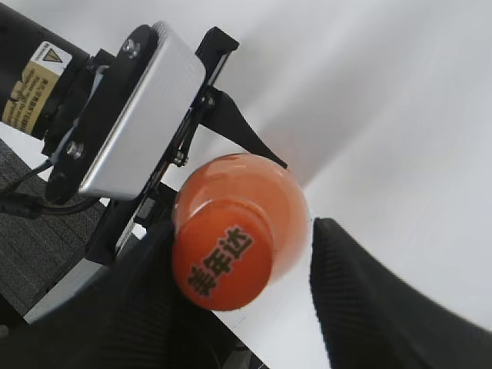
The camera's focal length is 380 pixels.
<question>left or right: which way does the bottle go to reach the label?</question>
<answer>Left</answer>
<question>In the frame, which way do you look from the label to find the orange cap at (223, 257): down or up?</question>
<answer>Down</answer>
<question>Is the orange cap at (223, 257) under 0.5 in across? (yes/no)</question>
<answer>No</answer>
<question>On the image's horizontal axis, does the orange cap at (223, 257) fall left or right of the label?</question>
<answer>Right</answer>
<question>On the screen, which way vertically is the label from the bottle? Up or down?</question>
<answer>Up</answer>
